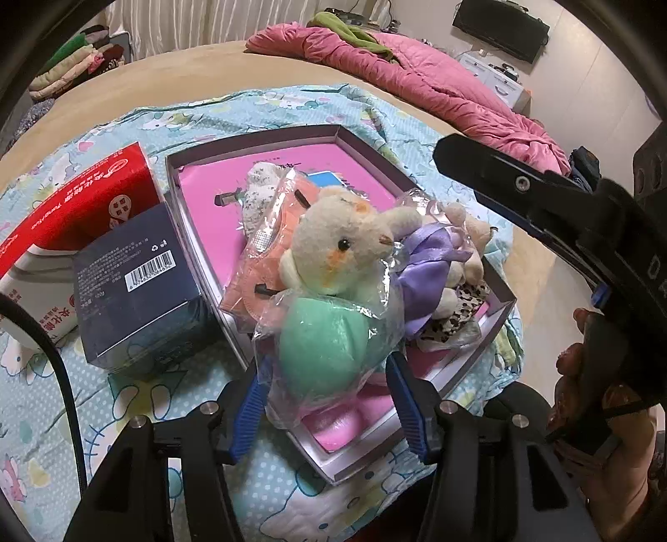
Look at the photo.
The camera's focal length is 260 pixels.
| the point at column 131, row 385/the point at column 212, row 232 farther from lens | The point at column 212, row 232. |
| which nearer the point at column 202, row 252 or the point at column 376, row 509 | The point at column 376, row 509. |
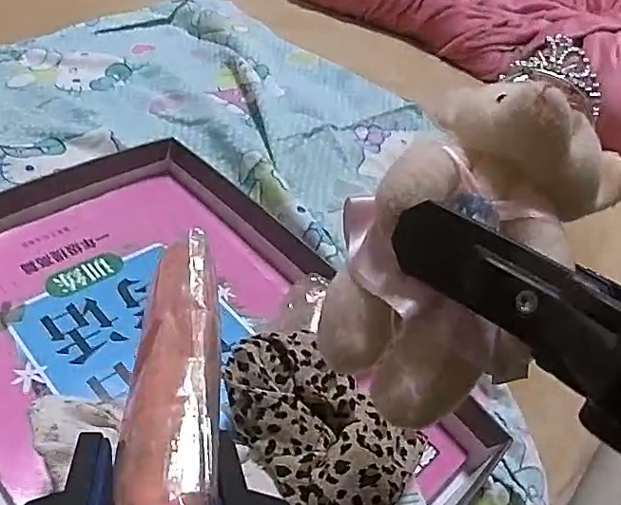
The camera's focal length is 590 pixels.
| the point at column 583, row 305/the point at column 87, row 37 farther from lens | The point at column 87, row 37. |
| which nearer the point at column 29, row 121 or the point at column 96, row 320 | The point at column 96, row 320. |
